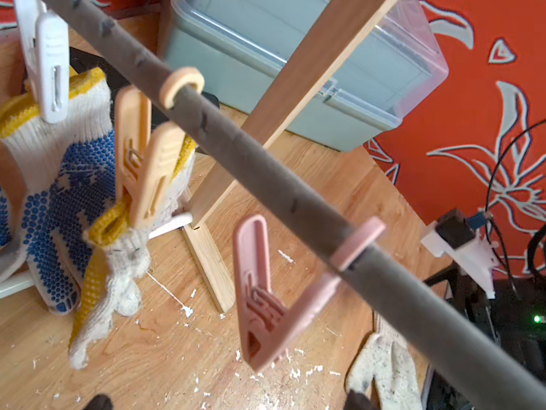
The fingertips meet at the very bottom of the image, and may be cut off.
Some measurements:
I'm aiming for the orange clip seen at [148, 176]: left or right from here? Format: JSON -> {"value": "left"}
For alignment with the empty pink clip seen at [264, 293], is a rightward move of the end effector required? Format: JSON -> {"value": true}
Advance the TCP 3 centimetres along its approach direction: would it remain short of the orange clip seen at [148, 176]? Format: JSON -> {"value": true}
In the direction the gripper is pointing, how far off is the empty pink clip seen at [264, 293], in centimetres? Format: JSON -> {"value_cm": 2.7}
